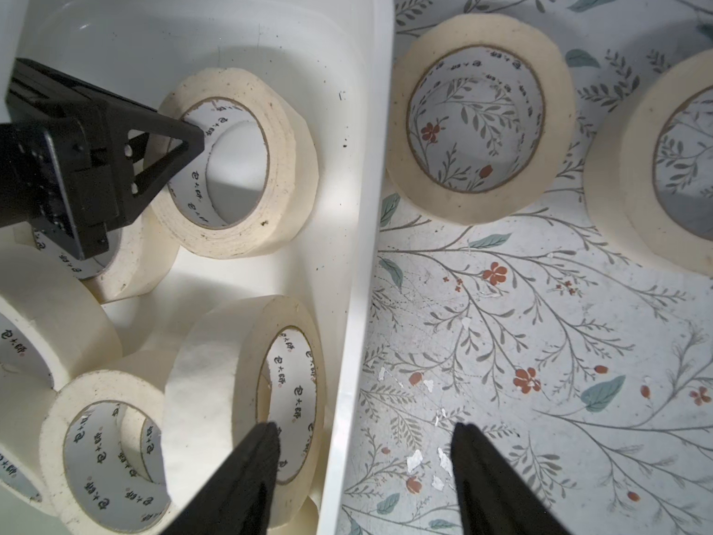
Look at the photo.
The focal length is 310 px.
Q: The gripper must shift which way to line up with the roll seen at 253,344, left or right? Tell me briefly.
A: That's left.
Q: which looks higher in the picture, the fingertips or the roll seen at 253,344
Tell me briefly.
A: The roll seen at 253,344 is higher in the picture.
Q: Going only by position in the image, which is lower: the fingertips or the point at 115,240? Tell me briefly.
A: In the image, the fingertips appear lower than the point at 115,240.
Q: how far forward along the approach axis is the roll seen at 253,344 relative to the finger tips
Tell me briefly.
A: Close to 2.3 inches.
